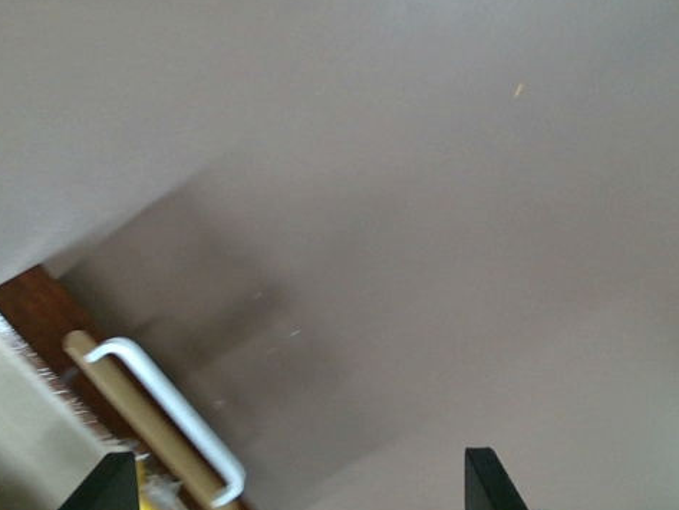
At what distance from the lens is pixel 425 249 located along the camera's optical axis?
54.3 cm

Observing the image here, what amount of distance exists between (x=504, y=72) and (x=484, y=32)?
0.04 metres

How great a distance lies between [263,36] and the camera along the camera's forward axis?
1.604ft

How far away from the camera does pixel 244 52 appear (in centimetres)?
49.4

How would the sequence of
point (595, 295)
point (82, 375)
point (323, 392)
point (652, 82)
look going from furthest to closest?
point (323, 392) → point (595, 295) → point (652, 82) → point (82, 375)

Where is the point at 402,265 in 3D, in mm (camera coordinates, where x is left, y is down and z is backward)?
(-62, 10, -549)

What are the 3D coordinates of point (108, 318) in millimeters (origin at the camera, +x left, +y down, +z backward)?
(244, 67, -583)

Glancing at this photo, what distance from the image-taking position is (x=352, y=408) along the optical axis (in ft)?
1.98

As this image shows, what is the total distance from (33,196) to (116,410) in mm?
254

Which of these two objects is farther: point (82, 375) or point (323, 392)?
point (323, 392)

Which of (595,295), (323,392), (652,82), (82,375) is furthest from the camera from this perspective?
(323,392)

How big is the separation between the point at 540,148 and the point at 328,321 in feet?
0.87

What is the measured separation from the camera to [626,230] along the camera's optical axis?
1.727 feet

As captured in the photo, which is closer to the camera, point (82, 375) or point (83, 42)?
point (82, 375)

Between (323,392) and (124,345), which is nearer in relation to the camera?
(124,345)

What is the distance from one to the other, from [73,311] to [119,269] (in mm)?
113

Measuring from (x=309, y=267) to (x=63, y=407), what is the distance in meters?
0.25

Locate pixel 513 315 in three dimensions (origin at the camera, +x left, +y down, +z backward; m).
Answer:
(-0.175, 0.061, -0.560)

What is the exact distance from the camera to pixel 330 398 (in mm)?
602

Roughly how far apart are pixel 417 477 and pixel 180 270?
351 mm

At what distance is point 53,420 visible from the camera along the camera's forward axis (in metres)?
0.47

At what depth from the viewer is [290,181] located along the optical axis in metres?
0.53

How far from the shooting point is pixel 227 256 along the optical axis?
0.56 m
